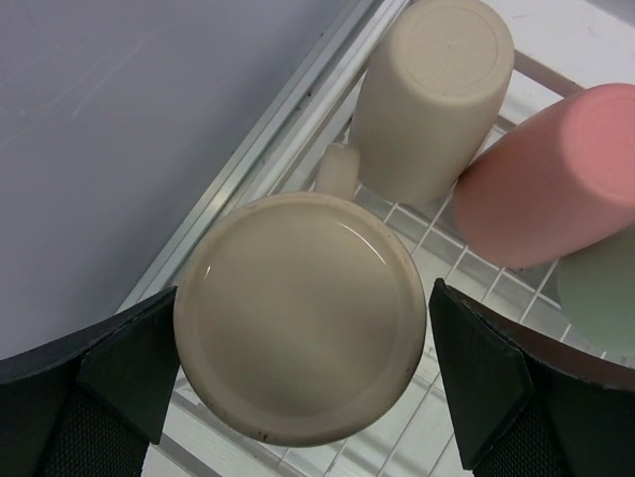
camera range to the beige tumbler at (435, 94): 168 mm
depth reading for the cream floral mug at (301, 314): 118 mm
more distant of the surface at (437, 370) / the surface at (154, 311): The surface at (437, 370)
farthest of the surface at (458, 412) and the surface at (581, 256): The surface at (581, 256)
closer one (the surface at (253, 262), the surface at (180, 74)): The surface at (253, 262)
